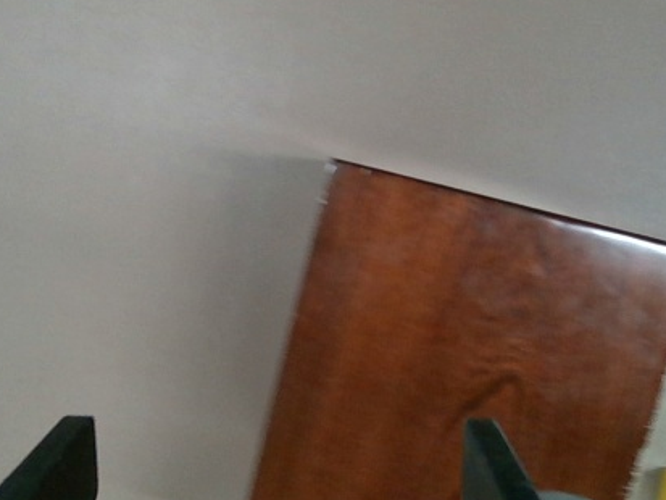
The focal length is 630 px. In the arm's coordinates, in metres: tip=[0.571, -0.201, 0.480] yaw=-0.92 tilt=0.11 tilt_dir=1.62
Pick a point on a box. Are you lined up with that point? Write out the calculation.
Box: at (474, 370)
Where the gripper would land: (339, 293)
Gap right in the picture ~ 0.092 m
Gap up in the picture ~ -0.054 m
Picture right, in the arm's axes = (cos(yaw), sin(yaw)) = (cos(-0.92), sin(-0.92)) = (0.606, -0.796)
Picture up, in the arm's axes = (-sin(yaw), cos(yaw)) = (0.796, 0.606)
Move = gap right * picture right + gap up * picture up = 0.092 * (0.606, -0.796) + (-0.054) * (0.796, 0.606) = (0.013, -0.106) m
Goal = tip + move = (0.571, -0.201) + (0.013, -0.106) = (0.584, -0.307) m
Length of the move = sqrt(0.013**2 + (-0.106)**2) = 0.107 m
Lined up (within 0.02 m)? 0.107 >= 0.02, so no
